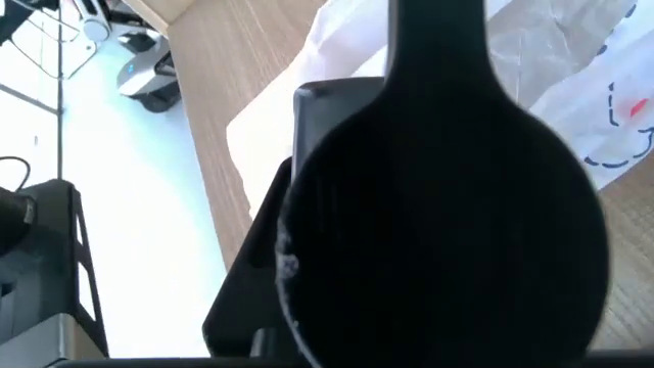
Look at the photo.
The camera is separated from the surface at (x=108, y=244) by 59 in.
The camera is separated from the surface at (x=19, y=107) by 76 in.
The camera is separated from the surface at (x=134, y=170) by 64 in.
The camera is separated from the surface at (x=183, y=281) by 49 in.
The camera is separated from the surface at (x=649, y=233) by 7 in.
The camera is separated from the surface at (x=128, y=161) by 66 in.
